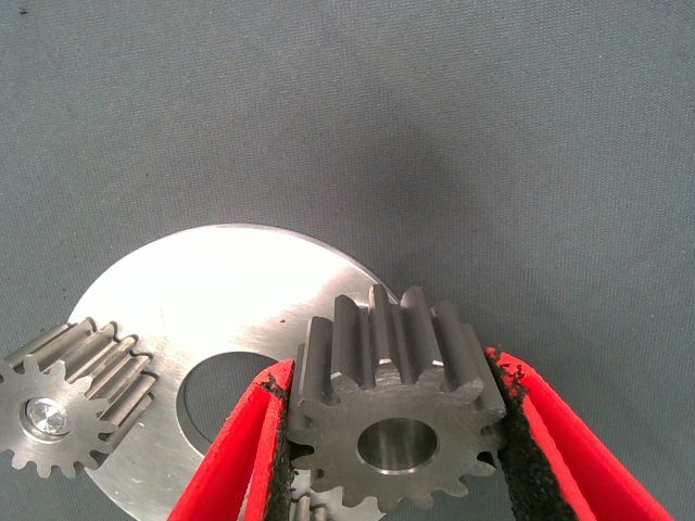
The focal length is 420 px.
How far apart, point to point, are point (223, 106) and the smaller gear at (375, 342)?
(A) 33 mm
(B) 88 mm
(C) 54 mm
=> (B) 88 mm
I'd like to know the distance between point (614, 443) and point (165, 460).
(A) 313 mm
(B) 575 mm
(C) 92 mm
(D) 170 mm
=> (D) 170 mm
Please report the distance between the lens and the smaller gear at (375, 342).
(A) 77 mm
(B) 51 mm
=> (A) 77 mm
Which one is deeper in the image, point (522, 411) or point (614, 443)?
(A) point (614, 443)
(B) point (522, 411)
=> (A) point (614, 443)
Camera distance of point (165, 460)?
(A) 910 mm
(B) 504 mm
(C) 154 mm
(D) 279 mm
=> (C) 154 mm
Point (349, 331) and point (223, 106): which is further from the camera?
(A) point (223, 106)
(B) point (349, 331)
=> (A) point (223, 106)
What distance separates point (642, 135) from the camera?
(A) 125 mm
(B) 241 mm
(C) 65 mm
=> (A) 125 mm
